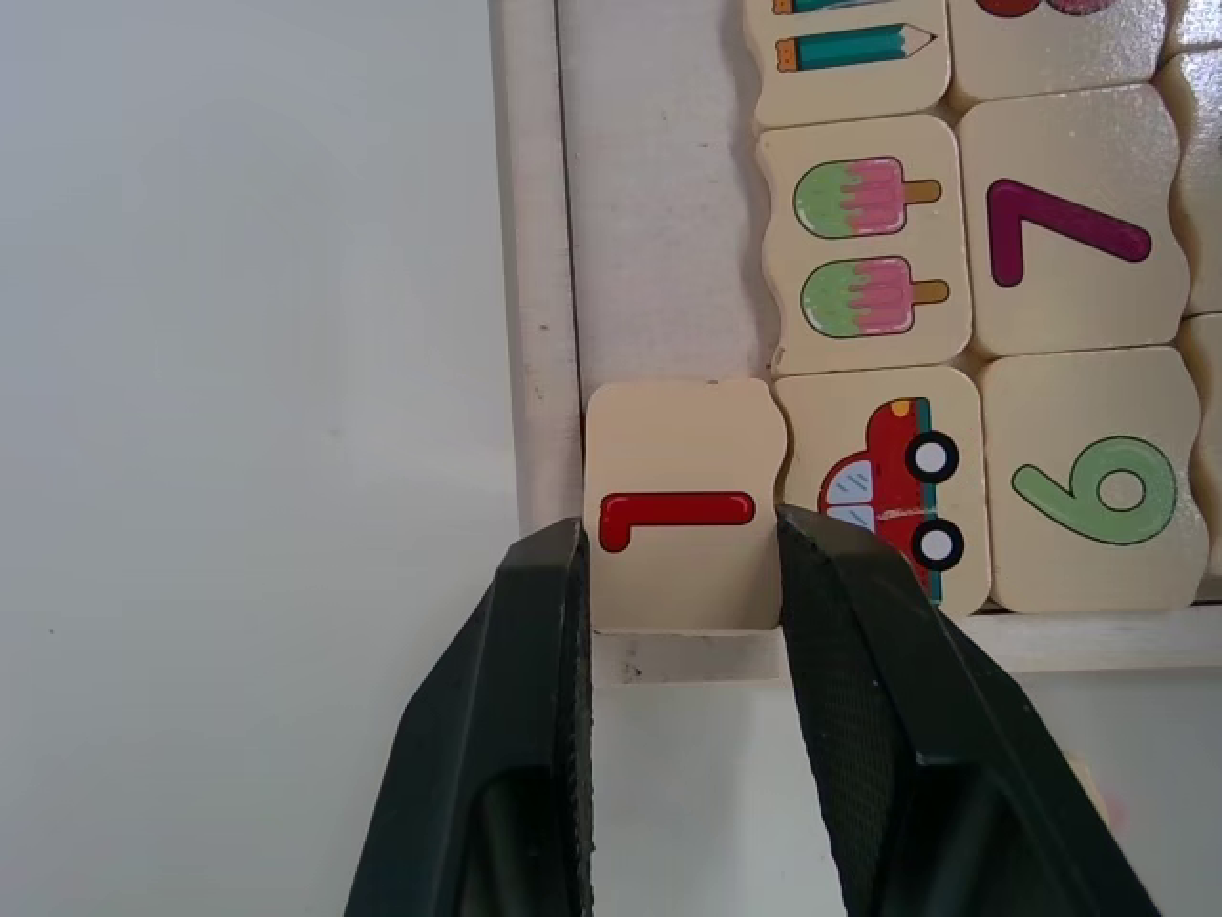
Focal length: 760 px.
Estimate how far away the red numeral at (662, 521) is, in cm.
10.1
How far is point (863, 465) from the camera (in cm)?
10.7
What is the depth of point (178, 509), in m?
0.120
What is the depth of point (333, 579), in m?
0.118
